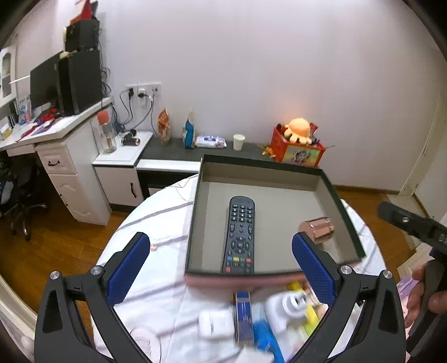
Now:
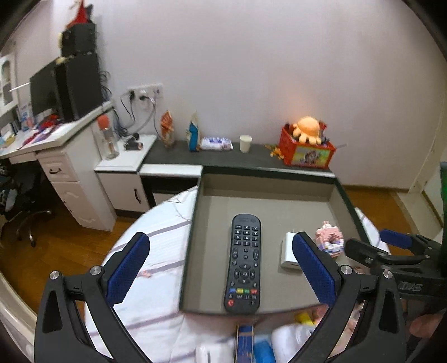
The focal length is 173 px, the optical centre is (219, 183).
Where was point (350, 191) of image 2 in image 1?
[340, 192]
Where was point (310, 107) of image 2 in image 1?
[302, 109]
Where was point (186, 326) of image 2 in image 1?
[188, 295]
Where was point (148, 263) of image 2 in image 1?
[153, 238]
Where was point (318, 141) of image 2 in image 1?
[309, 142]
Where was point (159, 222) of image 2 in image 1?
[163, 204]
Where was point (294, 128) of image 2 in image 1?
[285, 128]
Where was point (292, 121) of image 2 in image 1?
[284, 122]
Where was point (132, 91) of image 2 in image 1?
[131, 88]
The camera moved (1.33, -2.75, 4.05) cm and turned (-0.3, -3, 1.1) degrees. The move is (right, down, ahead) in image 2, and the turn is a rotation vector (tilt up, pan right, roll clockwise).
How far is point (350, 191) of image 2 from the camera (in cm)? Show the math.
Match in image 1: (340, 192)
Lens distortion: too large to triangulate
Depth by eye ≈ 141.8 cm
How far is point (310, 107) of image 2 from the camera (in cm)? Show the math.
Match in image 1: (302, 109)
Lens distortion: too large to triangulate
Depth by eye ≈ 94.2 cm
